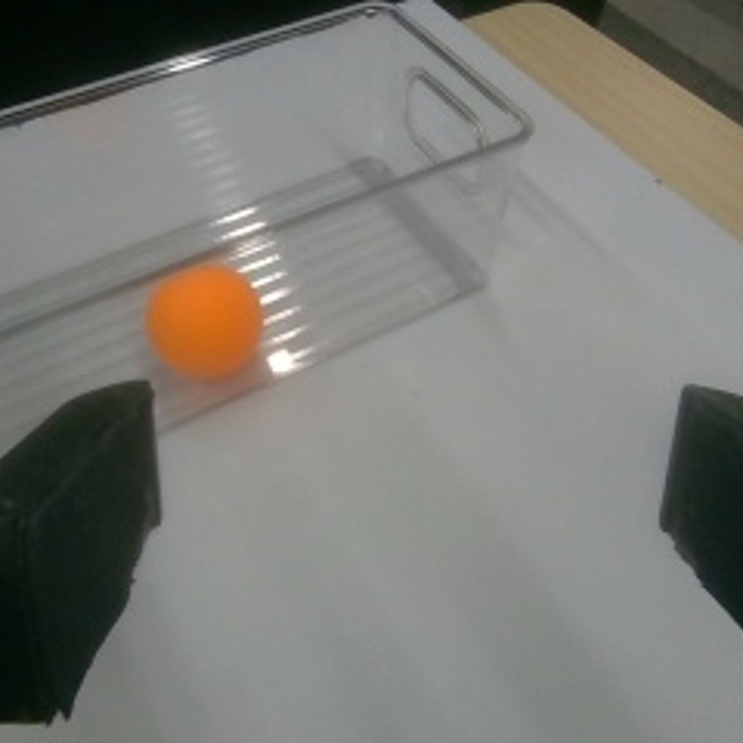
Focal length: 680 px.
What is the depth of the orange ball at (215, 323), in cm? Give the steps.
Real span ≈ 3.7 cm
Opposite edges: (147, 323), (261, 323)
Span in the image = 261 − 147 = 114 px
Distance = focal length × real span ÷ span in the image = 680 × 3.7 ÷ 114 = 22.1 cm
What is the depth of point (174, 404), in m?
0.24
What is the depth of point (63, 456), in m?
0.06
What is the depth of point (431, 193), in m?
0.21
